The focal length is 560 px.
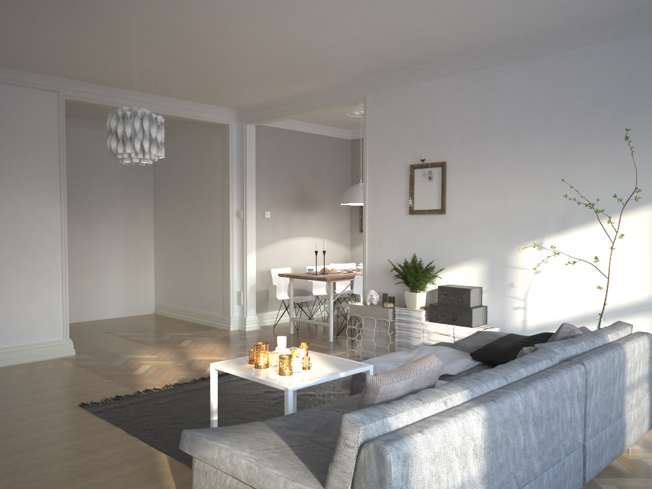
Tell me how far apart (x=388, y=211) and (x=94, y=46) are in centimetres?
296

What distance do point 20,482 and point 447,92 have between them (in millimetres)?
4283

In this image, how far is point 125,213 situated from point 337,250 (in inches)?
125

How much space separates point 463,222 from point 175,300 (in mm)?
4787

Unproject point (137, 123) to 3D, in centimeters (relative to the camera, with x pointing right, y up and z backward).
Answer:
(-115, 79, -344)

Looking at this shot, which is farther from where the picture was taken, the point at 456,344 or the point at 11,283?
the point at 11,283

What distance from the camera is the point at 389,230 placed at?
5.53 meters

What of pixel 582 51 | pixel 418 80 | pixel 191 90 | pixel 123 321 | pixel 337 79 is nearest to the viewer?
pixel 582 51

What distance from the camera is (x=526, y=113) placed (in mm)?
4514

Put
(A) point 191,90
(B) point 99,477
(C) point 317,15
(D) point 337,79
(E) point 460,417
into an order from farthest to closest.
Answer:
(A) point 191,90 → (D) point 337,79 → (C) point 317,15 → (B) point 99,477 → (E) point 460,417

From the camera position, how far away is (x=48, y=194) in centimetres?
561

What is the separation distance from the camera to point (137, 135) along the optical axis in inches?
135

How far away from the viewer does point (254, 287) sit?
7281 mm

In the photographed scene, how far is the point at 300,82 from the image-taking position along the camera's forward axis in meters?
5.71

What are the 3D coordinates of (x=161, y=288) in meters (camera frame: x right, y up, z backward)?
(-2.47, -0.53, -8.46)

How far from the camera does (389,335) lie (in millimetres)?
5528

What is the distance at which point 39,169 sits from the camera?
555cm

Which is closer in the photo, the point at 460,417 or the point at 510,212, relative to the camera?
the point at 460,417

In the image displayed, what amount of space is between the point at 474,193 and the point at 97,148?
5.51 m

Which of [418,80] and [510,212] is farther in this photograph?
[418,80]

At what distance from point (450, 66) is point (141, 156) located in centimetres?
285

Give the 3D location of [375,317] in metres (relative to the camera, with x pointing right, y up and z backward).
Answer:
(0.46, -0.60, -5.29)

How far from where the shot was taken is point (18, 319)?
5.45m
